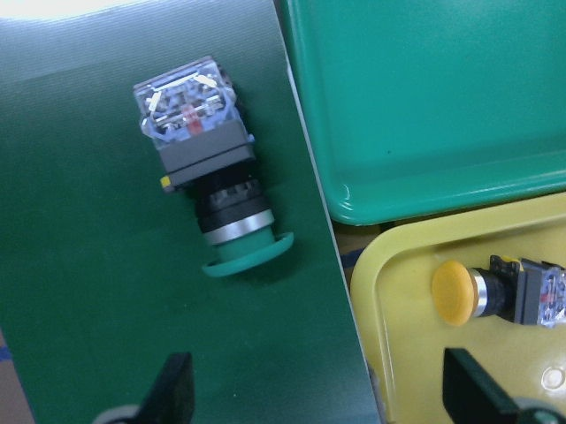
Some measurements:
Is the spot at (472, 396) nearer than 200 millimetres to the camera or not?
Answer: yes
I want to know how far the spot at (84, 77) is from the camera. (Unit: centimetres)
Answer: The camera is 16.8 centimetres from the spot at (84, 77).
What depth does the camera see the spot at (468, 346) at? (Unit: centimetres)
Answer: It's roughly 27.4 centimetres from the lens.
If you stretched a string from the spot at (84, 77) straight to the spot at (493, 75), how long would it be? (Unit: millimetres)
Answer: Close to 230 millimetres.
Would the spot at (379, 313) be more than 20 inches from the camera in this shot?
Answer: no
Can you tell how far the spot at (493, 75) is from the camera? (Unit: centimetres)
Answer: Roughly 25.4 centimetres from the viewpoint.
